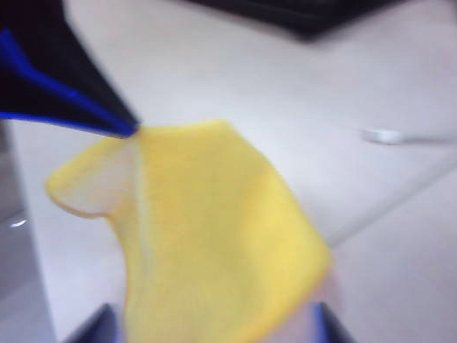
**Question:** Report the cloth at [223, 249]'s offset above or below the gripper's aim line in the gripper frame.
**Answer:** 12.0cm down

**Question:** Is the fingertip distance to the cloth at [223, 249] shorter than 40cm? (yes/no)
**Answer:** yes

